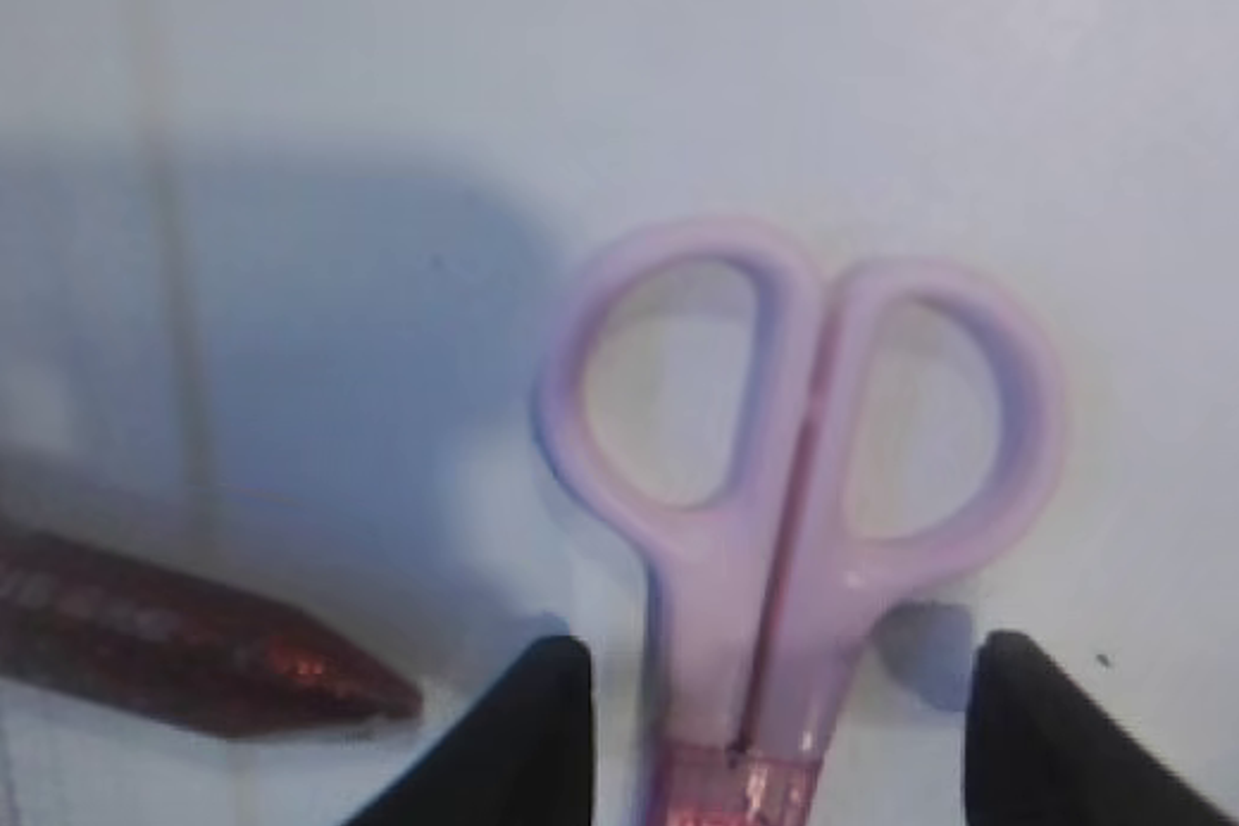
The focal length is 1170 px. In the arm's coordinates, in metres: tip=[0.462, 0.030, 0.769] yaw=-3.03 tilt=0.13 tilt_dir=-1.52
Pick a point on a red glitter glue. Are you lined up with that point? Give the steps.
Red glitter glue: pixel (165, 636)
Going straight down, the gripper lands at: (782, 705)
Gap right in the image ≈ -0.059 m
Gap up in the image ≈ 0.012 m
Image right, in the arm's axes = (cos(yaw), sin(yaw)) = (cos(-3.03), sin(-3.03)) = (-0.994, -0.111)
Image up, in the arm's axes = (-sin(yaw), cos(yaw)) = (0.111, -0.994)
Move = gap right × image right + gap up × image up = -0.059 × (-0.994, -0.111) + 0.012 × (0.111, -0.994) = (0.060, -0.005) m
New position = tip + move = (0.462, 0.030) + (0.060, -0.005) = (0.522, 0.025) m
Distance to move = √(0.060² + (-0.005)²) = 0.060 m
Lined up (within 0.02 m)? 0.060 ≥ 0.02, so no
